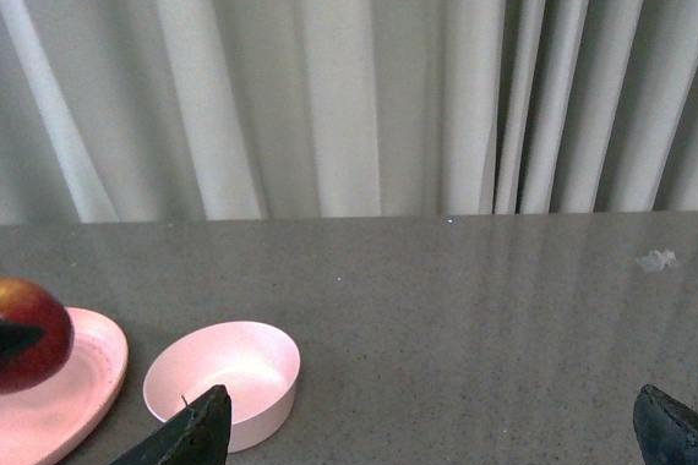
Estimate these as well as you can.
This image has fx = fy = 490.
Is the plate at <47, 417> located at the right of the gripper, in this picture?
No.
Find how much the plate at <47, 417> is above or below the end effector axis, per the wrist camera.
Looks like 22 cm down.
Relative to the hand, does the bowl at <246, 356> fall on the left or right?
The bowl at <246, 356>? left.
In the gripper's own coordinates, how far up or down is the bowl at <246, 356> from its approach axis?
Move 20 cm down.
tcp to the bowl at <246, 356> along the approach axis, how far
Roughly 27 cm.
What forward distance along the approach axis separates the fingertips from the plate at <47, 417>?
Around 21 cm to go.
